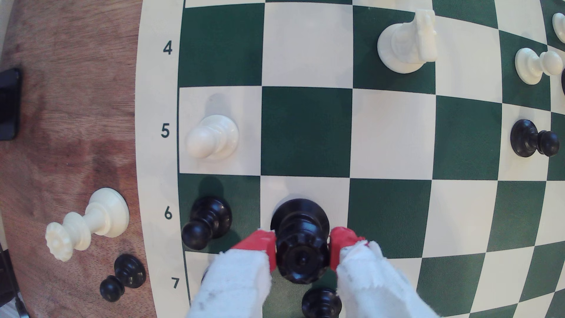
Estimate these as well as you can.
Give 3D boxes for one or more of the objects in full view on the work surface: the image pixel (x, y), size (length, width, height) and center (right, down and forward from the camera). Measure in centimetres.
- black plastic object: [525, 139], [1.7, 1.3, 2.8], [11.2, -1.0, 12.6] cm
- black plastic object: [211, 218], [1.8, 1.4, 2.9], [-3.0, 2.4, 14.0] cm

